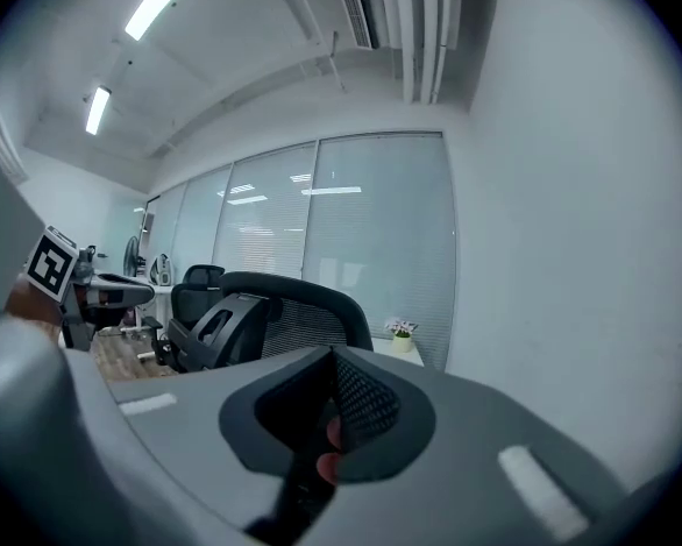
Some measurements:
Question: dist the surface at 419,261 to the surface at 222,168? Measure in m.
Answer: 2.71 m.

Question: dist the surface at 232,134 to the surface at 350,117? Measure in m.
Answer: 1.85 m.

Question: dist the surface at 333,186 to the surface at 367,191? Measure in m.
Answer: 0.32 m.

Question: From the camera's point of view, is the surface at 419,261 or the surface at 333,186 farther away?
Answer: The surface at 333,186.

